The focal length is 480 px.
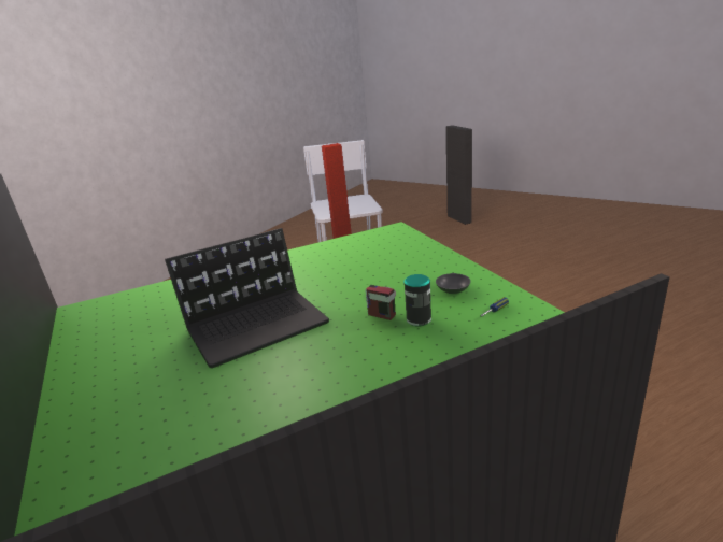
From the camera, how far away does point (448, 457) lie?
82.8 cm

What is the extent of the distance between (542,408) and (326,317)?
2.007ft

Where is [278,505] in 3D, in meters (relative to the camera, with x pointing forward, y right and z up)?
(0.697, -0.118, -0.333)

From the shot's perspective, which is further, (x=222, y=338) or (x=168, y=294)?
(x=168, y=294)

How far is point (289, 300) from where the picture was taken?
1411 millimetres

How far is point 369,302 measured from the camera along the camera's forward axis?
1.294 m

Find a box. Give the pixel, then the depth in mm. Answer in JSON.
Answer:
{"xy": [380, 302], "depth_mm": 1274}

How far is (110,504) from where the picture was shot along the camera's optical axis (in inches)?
23.30

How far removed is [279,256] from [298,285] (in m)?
0.142

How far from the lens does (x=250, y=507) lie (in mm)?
675

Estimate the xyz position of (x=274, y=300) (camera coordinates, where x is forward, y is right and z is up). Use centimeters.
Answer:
(142.0, -24.9, -8.6)

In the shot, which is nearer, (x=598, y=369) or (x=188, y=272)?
(x=598, y=369)

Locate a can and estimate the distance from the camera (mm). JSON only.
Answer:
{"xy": [417, 299], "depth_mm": 1202}

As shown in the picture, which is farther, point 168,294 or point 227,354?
point 168,294

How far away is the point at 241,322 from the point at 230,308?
0.070 meters

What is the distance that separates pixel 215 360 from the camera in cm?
117.6

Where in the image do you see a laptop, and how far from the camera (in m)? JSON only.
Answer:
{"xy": [240, 297], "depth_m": 1.383}

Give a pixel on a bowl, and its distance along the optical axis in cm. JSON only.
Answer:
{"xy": [453, 283], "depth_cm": 142.2}

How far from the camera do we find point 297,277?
157.2 centimetres

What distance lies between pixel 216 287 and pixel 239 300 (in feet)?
0.239

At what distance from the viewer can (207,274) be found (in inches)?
52.30
